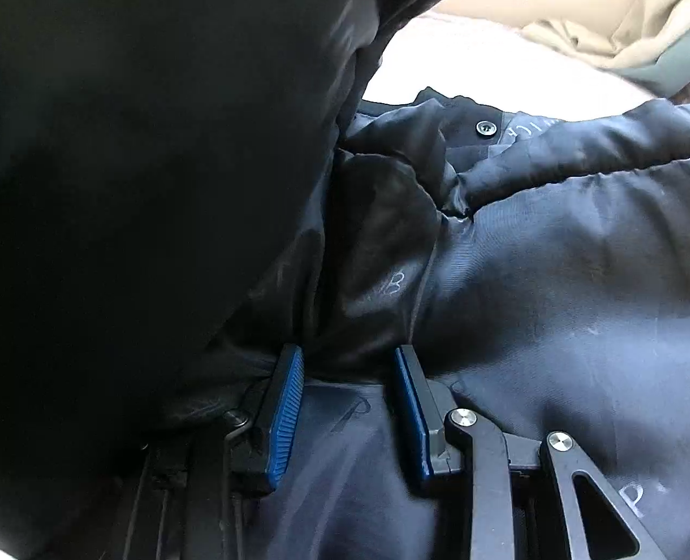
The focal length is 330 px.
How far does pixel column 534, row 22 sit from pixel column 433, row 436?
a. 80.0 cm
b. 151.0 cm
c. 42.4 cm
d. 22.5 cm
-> a
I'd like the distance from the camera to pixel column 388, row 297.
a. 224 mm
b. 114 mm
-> b
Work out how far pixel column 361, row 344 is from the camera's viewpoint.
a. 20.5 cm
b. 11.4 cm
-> b
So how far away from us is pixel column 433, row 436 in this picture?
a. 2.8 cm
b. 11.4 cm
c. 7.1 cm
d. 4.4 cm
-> c
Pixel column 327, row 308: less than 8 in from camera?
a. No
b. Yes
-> b
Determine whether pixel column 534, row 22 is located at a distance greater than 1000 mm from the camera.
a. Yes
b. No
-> b
